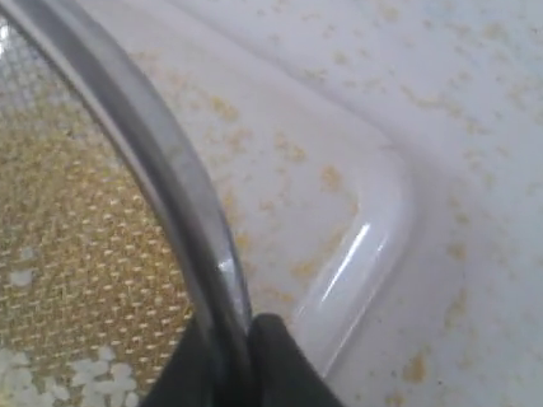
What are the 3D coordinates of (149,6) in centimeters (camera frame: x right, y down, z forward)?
(-4.0, -6.5, 20.4)

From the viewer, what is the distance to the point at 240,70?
0.681ft

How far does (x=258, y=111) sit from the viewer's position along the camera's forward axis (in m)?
0.210

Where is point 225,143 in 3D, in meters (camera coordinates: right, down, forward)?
(-0.015, -0.020, 0.211)

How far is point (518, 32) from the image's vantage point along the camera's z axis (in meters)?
0.207

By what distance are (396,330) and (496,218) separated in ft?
0.163

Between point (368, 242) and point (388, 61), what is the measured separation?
6.0cm

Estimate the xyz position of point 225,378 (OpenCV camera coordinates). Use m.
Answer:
(-0.007, 0.026, 0.095)

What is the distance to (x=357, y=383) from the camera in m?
0.221

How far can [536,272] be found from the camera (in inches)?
8.49

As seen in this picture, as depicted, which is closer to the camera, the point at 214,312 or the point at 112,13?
the point at 214,312

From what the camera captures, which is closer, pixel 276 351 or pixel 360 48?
pixel 276 351

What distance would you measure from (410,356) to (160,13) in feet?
0.469

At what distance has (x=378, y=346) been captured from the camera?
0.219 m

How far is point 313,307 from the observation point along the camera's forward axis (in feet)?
0.712

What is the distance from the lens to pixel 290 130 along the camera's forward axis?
21.0cm

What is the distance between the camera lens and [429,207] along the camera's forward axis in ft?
0.698

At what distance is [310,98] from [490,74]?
0.057 metres

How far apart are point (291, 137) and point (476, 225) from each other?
0.221ft

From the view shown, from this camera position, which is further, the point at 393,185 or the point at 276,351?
the point at 393,185
